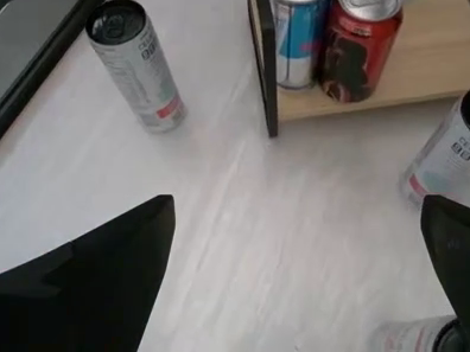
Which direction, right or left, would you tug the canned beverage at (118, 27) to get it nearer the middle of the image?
Right.

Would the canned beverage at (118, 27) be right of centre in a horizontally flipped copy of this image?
Yes.

